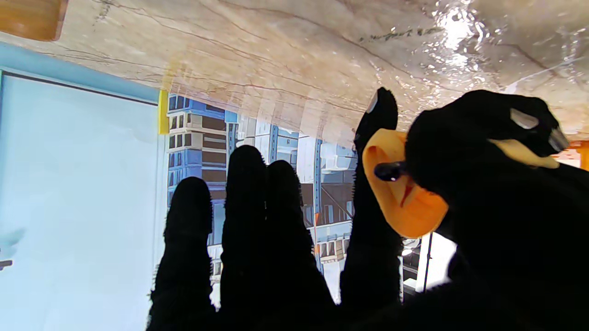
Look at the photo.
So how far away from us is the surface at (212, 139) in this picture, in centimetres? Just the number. 42.9
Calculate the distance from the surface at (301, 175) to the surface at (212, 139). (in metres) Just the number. 0.230
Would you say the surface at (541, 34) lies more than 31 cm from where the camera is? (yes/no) no
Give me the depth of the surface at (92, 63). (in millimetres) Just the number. 287
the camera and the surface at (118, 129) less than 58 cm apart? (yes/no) yes
